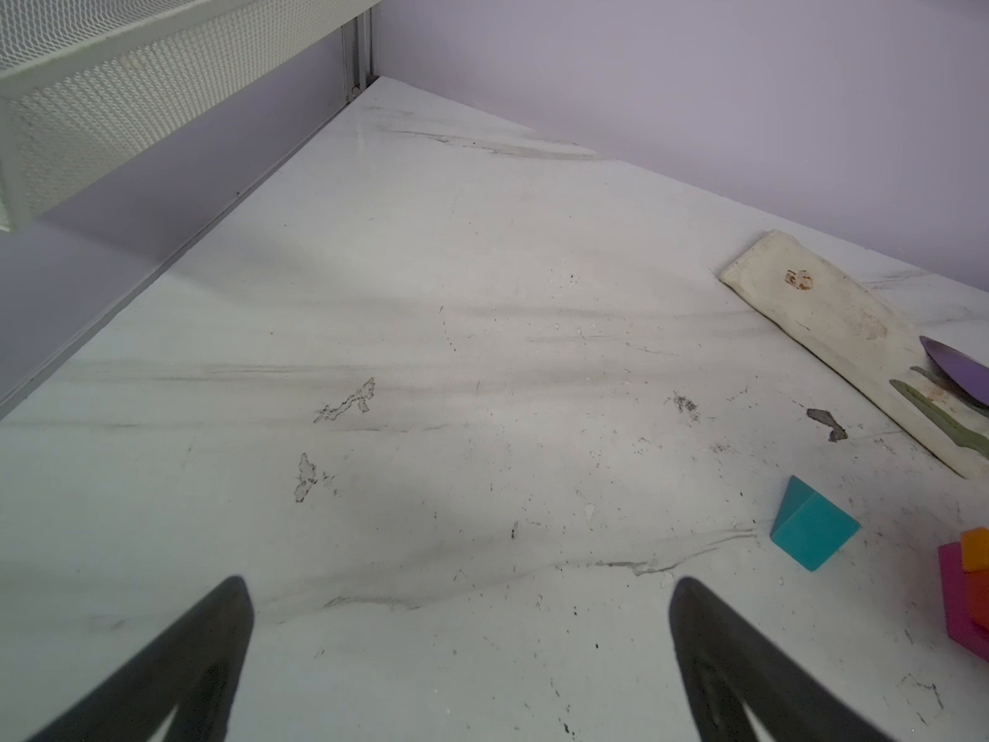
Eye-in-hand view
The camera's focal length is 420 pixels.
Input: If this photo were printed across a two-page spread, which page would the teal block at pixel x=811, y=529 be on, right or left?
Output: Right.
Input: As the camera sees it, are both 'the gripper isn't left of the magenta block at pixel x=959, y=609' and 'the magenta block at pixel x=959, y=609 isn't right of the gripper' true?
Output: No.
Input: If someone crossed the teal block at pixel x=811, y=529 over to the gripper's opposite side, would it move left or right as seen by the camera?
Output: Left.
